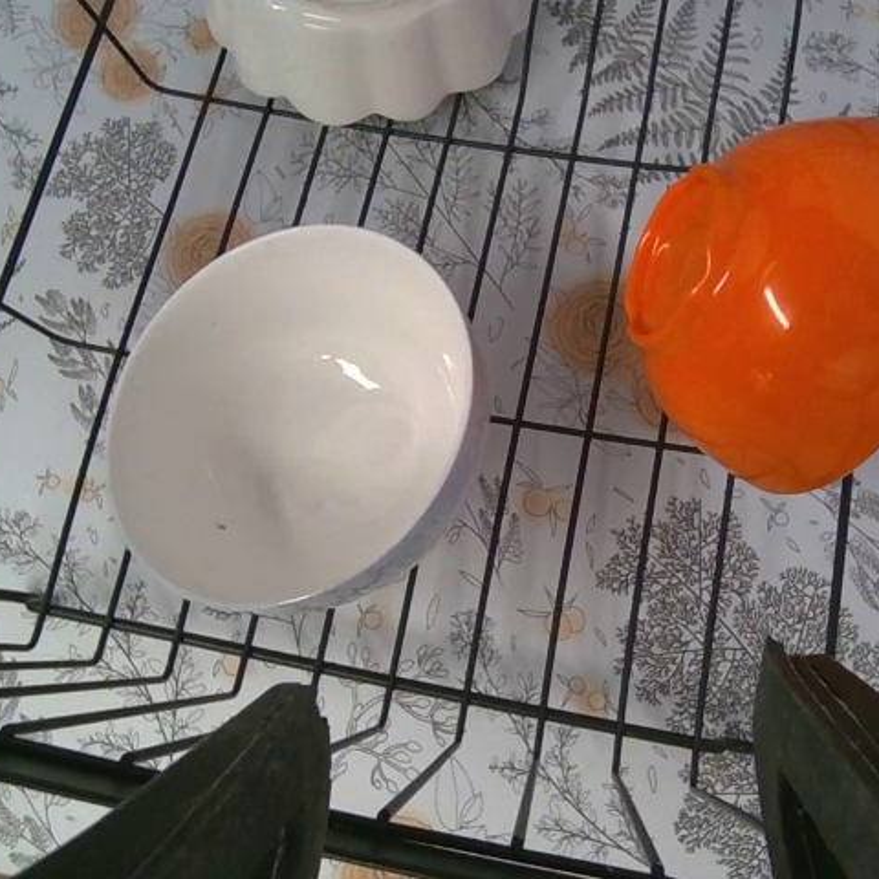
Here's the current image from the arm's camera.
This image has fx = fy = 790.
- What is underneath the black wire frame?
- A white surface with a botanical print
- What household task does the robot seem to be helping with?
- Loading or unloading a dish rack
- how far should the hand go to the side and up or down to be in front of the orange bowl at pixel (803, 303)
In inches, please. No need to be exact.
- Right: 3 inches and up: 1 inch.
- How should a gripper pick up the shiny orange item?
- Grip it gently but firmly, because its glossy surface may be slippery.
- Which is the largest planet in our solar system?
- Jupiter
